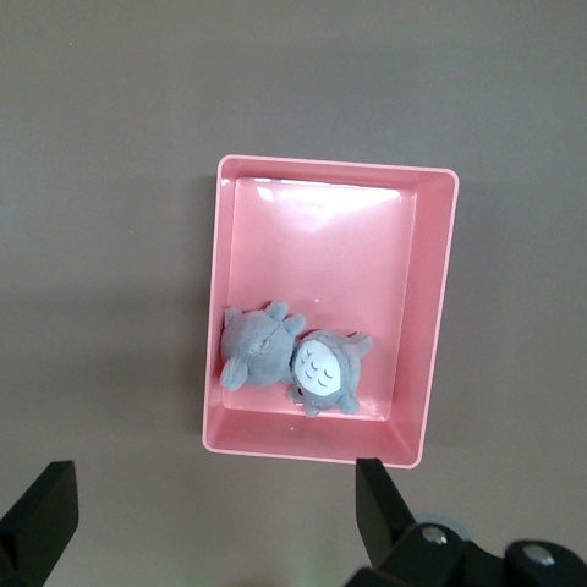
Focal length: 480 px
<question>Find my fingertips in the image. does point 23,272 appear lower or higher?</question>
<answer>Higher.</answer>
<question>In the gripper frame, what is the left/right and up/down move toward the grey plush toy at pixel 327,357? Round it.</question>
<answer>Right 4 in, down 2 in.</answer>
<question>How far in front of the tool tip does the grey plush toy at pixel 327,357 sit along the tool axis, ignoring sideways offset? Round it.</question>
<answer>About 15 in.</answer>
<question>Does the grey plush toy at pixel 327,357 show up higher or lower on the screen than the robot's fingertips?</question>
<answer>Higher.</answer>
